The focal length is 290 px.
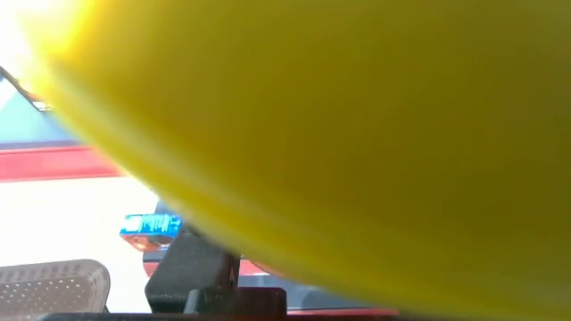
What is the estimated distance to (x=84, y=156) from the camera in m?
0.306

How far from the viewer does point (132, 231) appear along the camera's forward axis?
1.770 feet

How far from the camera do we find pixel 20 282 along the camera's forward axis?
0.274 m

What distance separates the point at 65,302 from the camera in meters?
0.287

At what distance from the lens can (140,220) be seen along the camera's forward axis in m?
0.555

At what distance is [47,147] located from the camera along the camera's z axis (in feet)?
0.985

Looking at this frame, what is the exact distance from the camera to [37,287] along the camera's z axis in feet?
0.914
